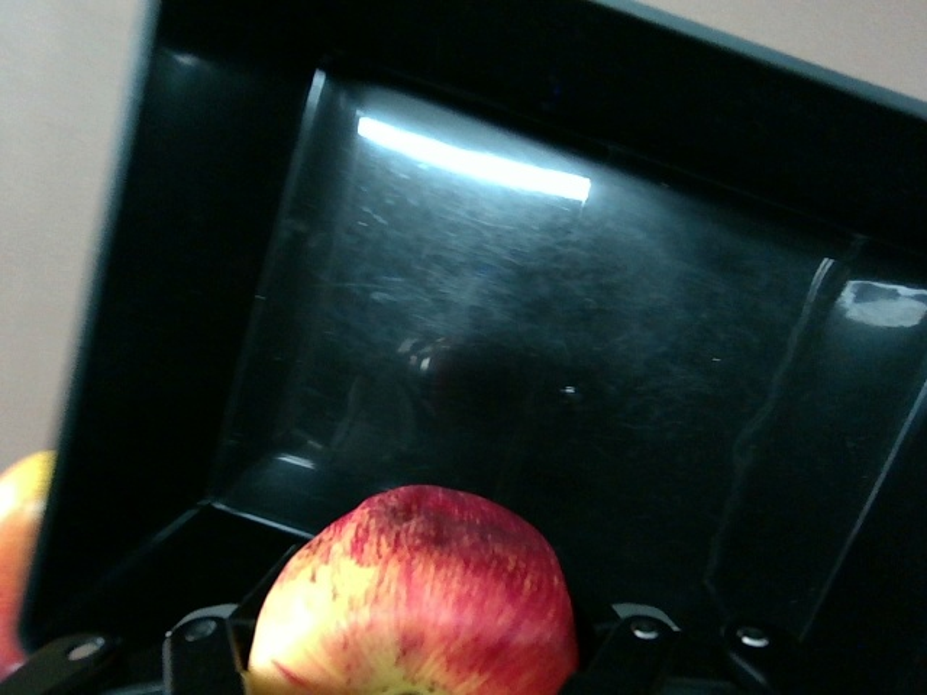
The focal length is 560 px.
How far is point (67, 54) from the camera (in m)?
0.245
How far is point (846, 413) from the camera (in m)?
0.253
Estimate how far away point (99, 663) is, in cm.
9.9
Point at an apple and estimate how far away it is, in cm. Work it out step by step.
Pixel: (420, 603)
Opposite edges: (270, 590), (567, 590)
Apparent size = 567 − 270 = 297 px
Real size ≈ 5.8 cm
Distance = focal length × real size / apparent size = 560 × 5.8 / 297 = 10.9 cm
